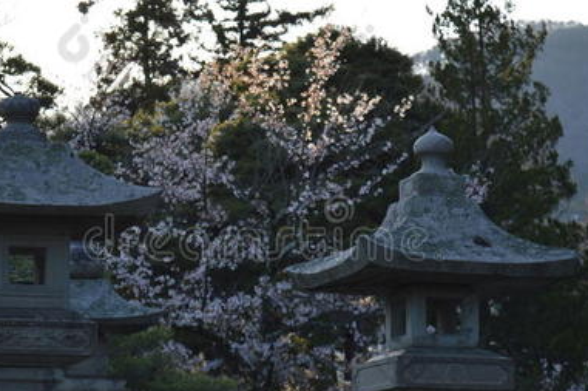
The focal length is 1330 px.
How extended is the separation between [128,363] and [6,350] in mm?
6492

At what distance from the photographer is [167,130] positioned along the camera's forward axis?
22832 millimetres

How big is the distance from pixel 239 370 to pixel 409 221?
41.5 feet

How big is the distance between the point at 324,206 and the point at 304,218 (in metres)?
0.43

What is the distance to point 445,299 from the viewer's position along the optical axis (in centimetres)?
934

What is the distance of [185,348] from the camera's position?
2071 cm

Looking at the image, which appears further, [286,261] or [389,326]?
[286,261]

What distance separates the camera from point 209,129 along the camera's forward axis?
22.4 metres

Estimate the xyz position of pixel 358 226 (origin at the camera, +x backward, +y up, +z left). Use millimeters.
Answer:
(-22290, -517, -1085)

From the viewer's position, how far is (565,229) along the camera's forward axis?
22.2 meters

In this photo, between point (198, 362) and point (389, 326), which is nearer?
point (389, 326)

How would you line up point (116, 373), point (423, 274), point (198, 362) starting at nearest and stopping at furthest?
point (423, 274) → point (116, 373) → point (198, 362)

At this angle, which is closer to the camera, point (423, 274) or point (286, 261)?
point (423, 274)

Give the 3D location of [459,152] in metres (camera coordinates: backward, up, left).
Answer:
(-22.78, 0.74, -2.82)

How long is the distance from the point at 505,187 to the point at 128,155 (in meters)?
6.58

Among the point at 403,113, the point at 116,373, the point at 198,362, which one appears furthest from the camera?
the point at 403,113

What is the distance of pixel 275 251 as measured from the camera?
21.4 meters

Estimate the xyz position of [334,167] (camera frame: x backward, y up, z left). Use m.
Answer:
(-22.57, 0.47, -0.68)

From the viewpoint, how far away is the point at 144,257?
70.0 ft

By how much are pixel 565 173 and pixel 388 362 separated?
1495 cm

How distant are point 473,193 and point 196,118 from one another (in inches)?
195

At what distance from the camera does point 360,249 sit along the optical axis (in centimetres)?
886

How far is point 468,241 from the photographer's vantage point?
917cm
